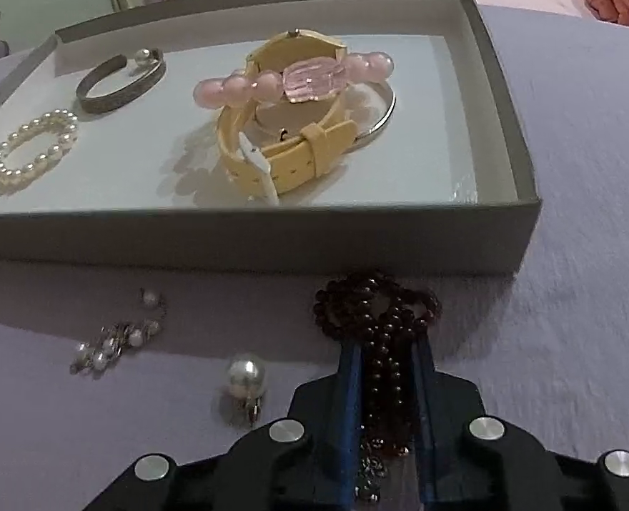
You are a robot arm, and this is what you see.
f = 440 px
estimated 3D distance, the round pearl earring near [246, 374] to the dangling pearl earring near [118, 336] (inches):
2.2
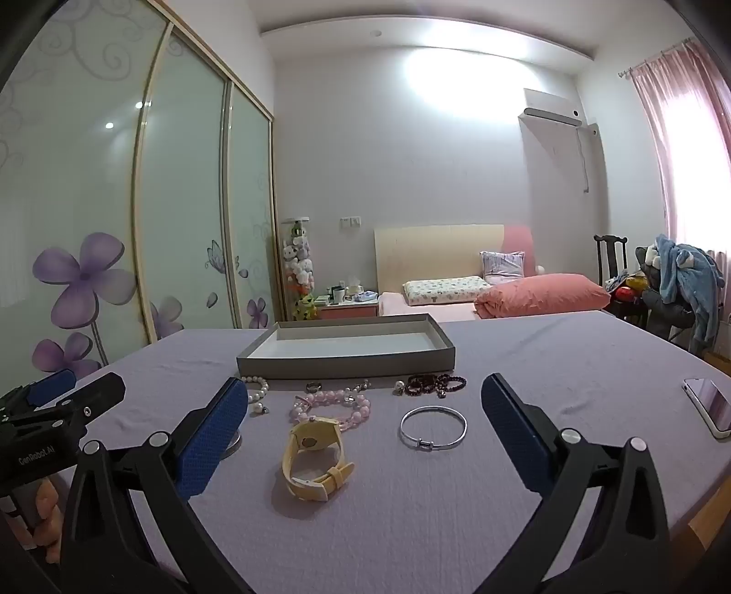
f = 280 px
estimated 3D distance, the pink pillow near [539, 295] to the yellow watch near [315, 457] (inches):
52.6
